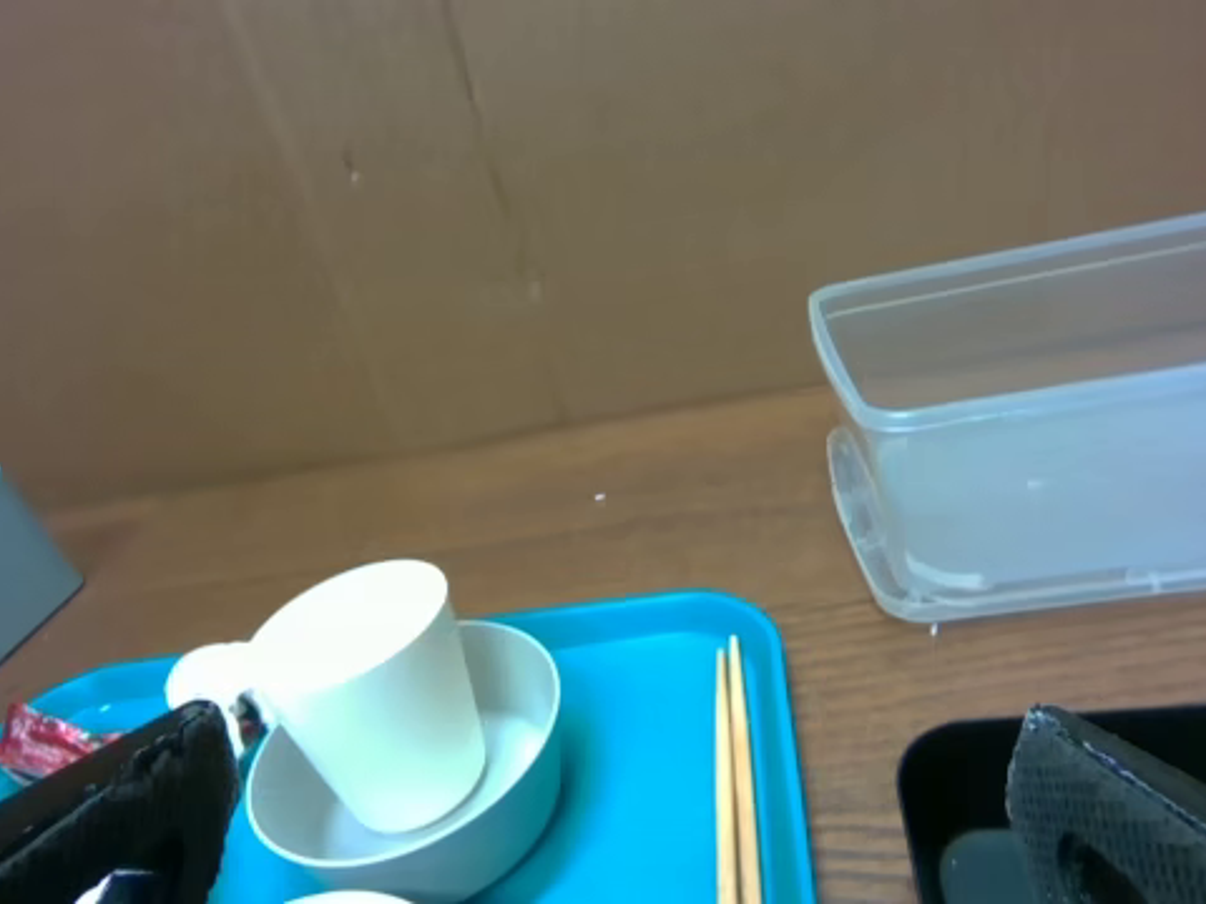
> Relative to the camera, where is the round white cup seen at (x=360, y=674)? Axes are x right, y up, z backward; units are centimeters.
[-8.6, -7.6, -27.3]
